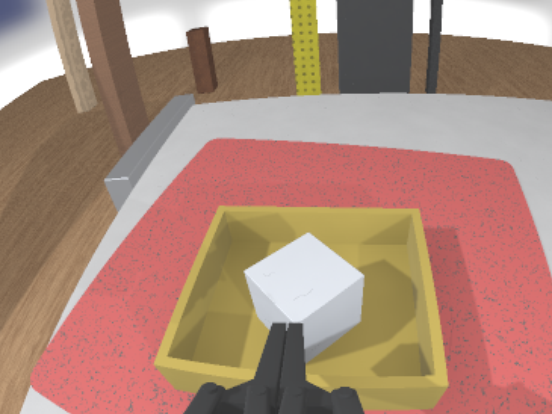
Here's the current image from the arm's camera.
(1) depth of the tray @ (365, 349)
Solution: 0.194 m
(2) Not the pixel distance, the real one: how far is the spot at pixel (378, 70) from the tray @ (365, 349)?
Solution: 1.482 m
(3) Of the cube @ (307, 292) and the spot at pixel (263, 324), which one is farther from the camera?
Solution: the spot at pixel (263, 324)
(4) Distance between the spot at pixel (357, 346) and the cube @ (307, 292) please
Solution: 0.054 m
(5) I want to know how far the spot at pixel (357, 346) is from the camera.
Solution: 0.196 m
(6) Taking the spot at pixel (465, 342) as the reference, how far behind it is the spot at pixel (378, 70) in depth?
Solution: 1.258 m
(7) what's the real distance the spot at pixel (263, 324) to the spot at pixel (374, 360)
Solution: 0.073 m
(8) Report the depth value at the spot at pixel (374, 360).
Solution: 0.187 m
